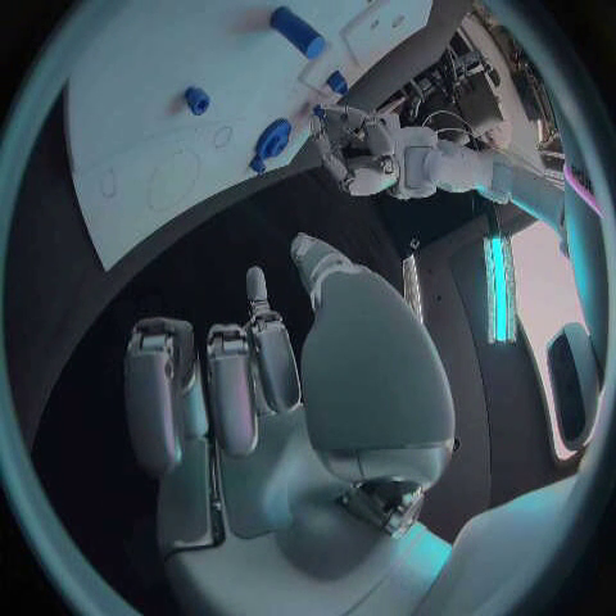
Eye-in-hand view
Operator: How far away from the viewer does point (276, 132) sit?
A: 47 mm B: 95 mm C: 191 mm D: 24 mm
Robot: C
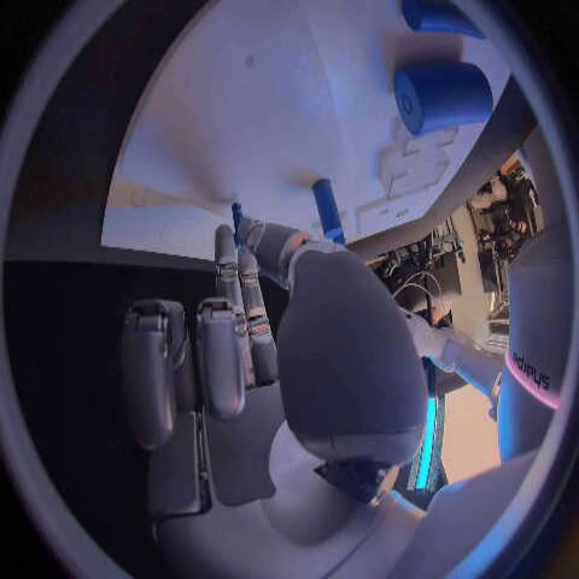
Operator: How far away from the viewer does point (363, 165) sit?
A: 125 mm B: 30 mm C: 15 mm D: 61 mm
Robot: A
